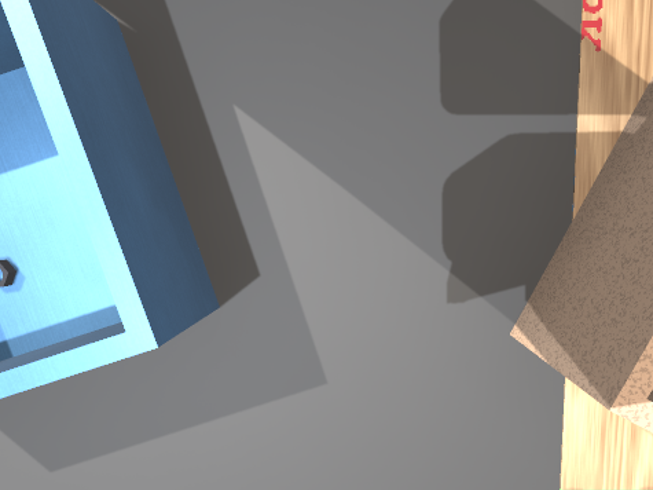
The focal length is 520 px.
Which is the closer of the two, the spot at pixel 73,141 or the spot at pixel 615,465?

spot at pixel 73,141

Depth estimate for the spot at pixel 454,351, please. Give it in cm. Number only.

19.8

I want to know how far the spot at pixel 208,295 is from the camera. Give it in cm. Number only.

19.4

